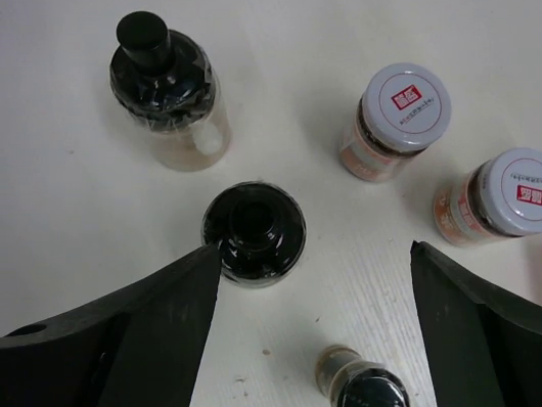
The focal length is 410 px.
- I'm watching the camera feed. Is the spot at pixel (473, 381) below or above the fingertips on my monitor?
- The spot at pixel (473, 381) appears below the fingertips in the camera image.
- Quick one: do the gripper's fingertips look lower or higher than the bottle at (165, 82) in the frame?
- In the frame, the gripper's fingertips appear lower than the bottle at (165, 82).
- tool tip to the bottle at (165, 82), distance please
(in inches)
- 5.6 inches, roughly.
